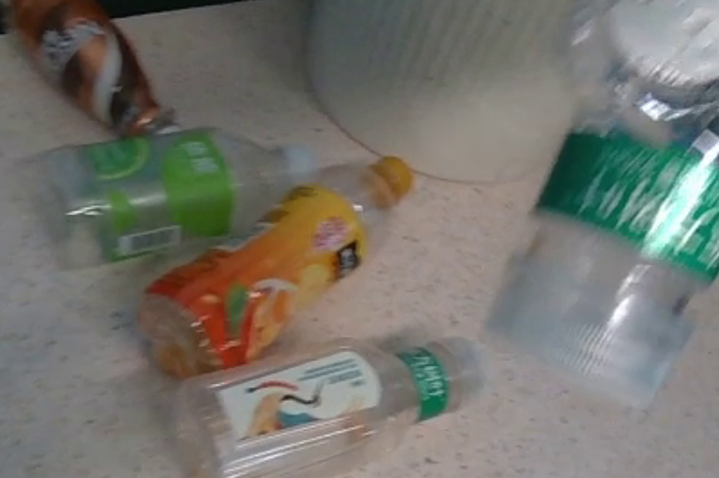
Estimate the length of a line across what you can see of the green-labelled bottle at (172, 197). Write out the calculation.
Real span ≈ 6.5 cm
Opposite edges: (162, 132), (181, 246)
Span in the image = √((181 - 162)² + (246 - 132)²) = 116 px
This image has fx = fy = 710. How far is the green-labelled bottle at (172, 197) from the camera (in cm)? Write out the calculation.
Depth = focal length × real span / span in the image = 710 × 6.5 / 116 = 39.8 cm
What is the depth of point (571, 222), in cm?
13.6
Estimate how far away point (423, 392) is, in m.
0.359
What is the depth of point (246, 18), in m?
0.585
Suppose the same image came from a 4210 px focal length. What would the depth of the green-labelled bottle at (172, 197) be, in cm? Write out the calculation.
Depth = focal length × real span / span in the image = 4210 × 6.5 / 116 = 235.9 cm
